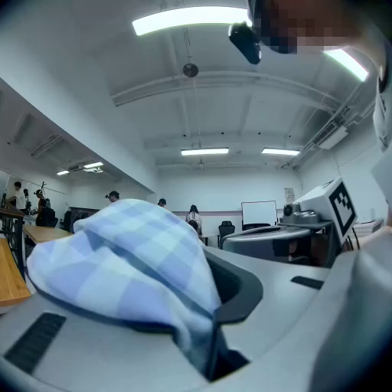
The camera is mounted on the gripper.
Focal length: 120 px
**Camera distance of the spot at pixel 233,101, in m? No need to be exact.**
Approximately 1.93 metres.

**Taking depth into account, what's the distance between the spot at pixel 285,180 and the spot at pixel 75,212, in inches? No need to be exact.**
Approximately 239 inches.

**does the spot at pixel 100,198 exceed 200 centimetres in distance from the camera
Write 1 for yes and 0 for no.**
1

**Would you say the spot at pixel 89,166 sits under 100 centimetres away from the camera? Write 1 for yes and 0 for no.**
0

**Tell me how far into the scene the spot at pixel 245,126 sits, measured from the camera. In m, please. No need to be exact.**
Approximately 2.44 metres.

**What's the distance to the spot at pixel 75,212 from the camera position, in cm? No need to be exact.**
Approximately 142 centimetres.

